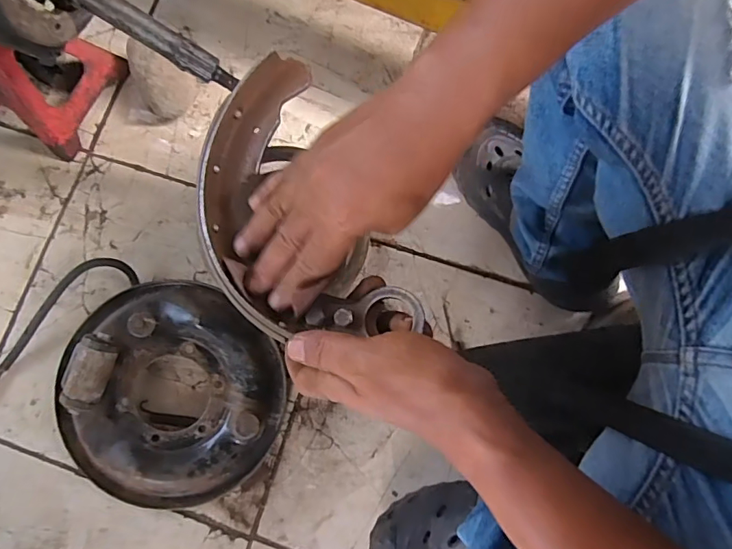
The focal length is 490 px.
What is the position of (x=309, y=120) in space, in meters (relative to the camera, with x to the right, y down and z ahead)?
(-0.083, -0.222, 0.708)

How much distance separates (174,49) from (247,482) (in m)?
0.504

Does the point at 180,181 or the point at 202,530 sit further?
the point at 180,181

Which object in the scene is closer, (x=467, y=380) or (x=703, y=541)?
(x=467, y=380)

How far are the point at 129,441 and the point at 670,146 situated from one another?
2.032 feet

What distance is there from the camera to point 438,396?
25.1cm

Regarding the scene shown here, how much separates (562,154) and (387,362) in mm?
306

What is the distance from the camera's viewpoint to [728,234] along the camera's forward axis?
1.028 ft

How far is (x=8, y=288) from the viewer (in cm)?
64.7

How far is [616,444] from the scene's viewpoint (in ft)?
1.222

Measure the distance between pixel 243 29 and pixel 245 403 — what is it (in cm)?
54.7

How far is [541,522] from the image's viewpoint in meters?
0.232

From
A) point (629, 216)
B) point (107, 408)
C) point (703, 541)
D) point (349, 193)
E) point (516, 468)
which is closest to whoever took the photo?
point (516, 468)

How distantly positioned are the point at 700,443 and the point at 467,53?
0.276 m

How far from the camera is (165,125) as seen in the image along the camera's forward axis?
0.701m

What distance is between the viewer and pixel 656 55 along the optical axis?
1.014 feet

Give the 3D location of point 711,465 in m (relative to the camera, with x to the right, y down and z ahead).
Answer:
(0.211, 0.117, 0.312)

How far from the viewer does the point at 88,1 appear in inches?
16.96

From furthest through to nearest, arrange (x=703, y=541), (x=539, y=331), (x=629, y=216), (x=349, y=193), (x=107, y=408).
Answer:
1. (x=539, y=331)
2. (x=107, y=408)
3. (x=629, y=216)
4. (x=703, y=541)
5. (x=349, y=193)

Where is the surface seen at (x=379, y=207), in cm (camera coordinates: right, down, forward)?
(0.7, -3.7, 27.1)

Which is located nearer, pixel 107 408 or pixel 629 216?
pixel 629 216

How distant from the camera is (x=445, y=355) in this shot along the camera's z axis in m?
0.266

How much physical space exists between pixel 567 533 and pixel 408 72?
0.796 feet
